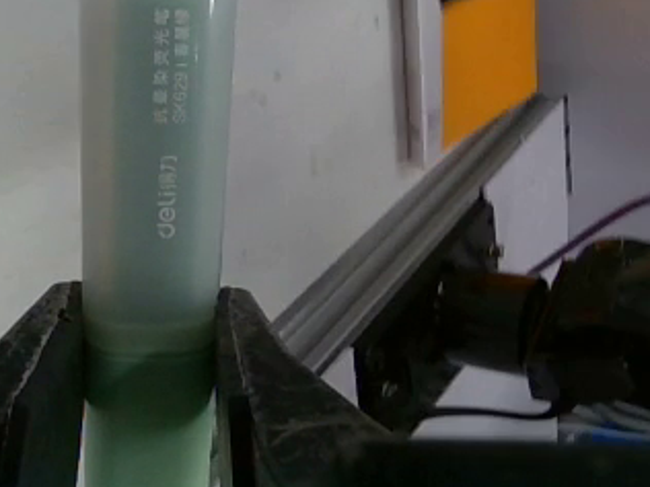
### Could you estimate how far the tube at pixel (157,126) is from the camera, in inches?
4.6 in

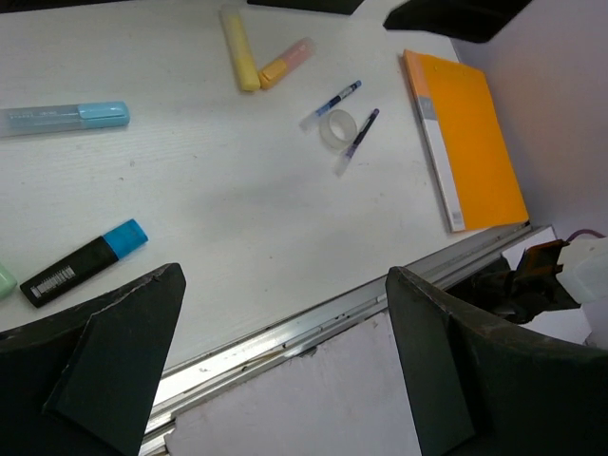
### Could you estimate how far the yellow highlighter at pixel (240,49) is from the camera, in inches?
17.9 in

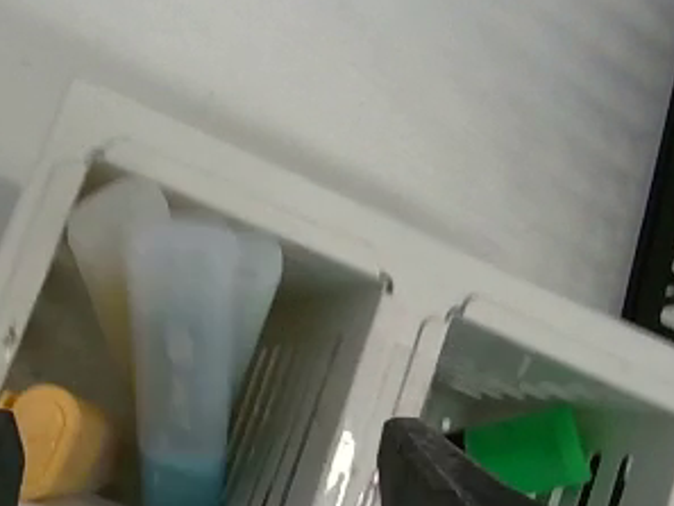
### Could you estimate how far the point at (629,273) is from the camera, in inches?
15.9 in

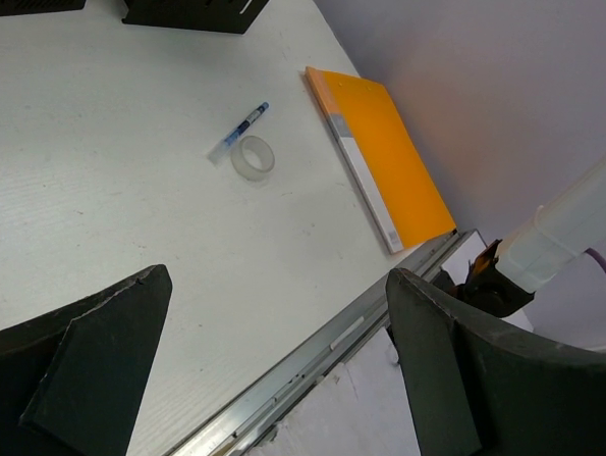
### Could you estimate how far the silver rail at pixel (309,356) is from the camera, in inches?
16.7 in

